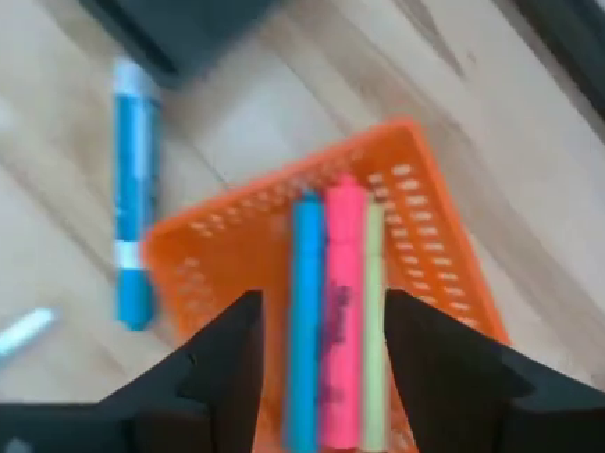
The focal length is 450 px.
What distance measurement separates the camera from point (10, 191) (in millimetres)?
203

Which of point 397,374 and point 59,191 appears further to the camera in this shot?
point 59,191

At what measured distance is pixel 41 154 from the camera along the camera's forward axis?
0.671 ft

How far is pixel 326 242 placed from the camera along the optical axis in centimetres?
20.4

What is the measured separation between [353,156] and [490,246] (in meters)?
0.104

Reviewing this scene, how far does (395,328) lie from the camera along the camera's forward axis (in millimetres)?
98

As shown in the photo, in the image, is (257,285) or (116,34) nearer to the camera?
(116,34)

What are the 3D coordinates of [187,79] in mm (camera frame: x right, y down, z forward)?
(-42, -53, 163)

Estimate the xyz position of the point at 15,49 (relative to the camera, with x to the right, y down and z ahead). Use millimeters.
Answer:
(-133, -82, 202)

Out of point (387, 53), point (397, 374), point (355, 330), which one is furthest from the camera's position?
point (387, 53)

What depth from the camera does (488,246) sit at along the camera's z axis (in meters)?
0.239

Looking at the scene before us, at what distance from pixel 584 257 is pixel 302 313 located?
15.8cm

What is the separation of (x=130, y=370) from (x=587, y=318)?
0.785 feet

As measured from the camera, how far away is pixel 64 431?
0.036m

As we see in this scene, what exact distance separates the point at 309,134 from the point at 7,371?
18.2cm

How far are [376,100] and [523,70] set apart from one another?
8.1cm

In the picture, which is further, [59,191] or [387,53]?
[387,53]

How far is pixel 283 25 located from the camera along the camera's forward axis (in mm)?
221

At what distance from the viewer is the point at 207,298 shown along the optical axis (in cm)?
20.9

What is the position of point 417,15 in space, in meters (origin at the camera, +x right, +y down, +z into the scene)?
(0.058, -0.107, 0.231)

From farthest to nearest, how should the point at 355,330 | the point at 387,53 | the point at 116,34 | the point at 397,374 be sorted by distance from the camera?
the point at 387,53 → the point at 355,330 → the point at 116,34 → the point at 397,374

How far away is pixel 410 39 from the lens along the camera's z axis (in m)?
0.231

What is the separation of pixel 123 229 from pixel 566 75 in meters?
0.237
